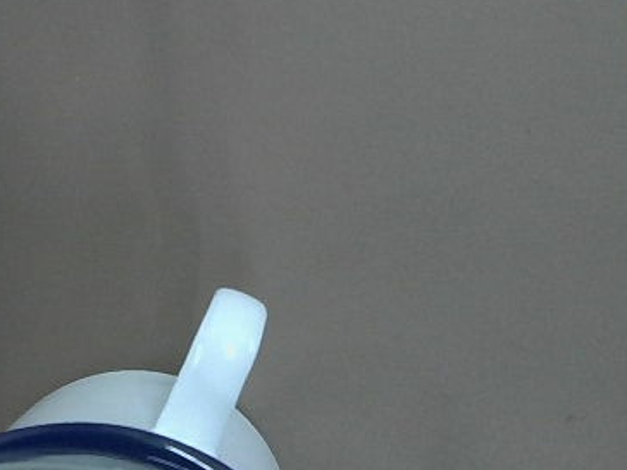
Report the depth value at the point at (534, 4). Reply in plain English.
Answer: Maybe 26.1 cm.
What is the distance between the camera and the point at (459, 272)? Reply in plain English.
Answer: Looks like 26.0 cm.
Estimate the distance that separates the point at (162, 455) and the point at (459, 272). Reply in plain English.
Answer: Around 12.9 cm.
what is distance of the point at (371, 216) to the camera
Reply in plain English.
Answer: The depth is 25.7 cm.
